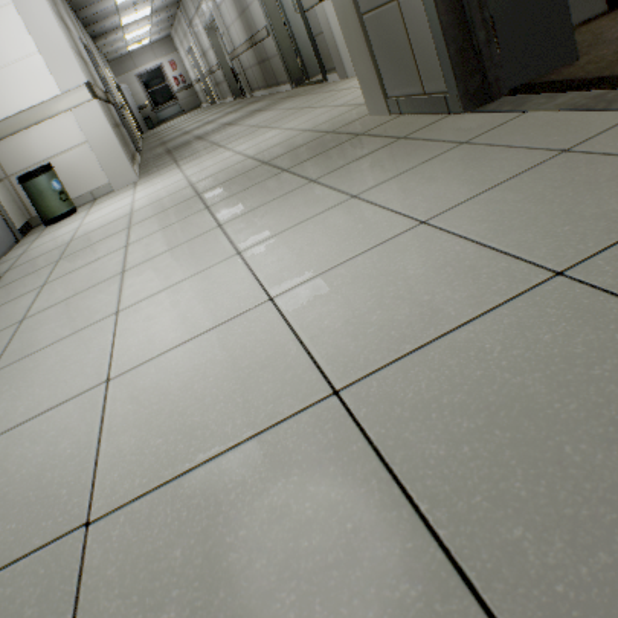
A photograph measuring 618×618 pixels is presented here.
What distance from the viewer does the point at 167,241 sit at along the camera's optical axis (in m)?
2.37

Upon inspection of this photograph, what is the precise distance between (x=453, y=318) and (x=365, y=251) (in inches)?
18.6

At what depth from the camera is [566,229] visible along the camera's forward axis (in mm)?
1139

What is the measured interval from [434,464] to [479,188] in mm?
1023

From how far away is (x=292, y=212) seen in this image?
201 centimetres

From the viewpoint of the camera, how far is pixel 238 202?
2.52m

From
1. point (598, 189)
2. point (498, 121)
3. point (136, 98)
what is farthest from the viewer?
point (136, 98)

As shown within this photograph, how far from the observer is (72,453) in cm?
109

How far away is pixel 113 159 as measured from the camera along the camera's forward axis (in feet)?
16.6

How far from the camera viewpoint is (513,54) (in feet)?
7.53

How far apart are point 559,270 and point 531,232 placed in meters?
0.19

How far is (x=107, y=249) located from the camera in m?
2.74

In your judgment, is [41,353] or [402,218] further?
[41,353]

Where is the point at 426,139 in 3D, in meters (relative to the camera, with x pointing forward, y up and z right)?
(2.20, 0.78, 0.53)

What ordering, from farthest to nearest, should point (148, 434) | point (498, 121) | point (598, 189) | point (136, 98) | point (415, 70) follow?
point (136, 98) → point (415, 70) → point (498, 121) → point (598, 189) → point (148, 434)

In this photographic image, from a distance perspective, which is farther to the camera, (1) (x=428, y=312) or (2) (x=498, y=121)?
(2) (x=498, y=121)

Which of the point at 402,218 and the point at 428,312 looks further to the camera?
the point at 402,218

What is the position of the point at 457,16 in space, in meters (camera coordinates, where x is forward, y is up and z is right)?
(2.14, 1.34, 0.67)

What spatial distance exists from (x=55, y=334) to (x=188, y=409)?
3.35 ft

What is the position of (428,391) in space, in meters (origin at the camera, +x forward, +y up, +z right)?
(0.87, -0.13, 0.19)

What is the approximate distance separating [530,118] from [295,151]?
1.58 metres

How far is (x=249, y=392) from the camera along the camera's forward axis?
1047 millimetres

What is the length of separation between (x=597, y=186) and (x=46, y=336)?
186 centimetres
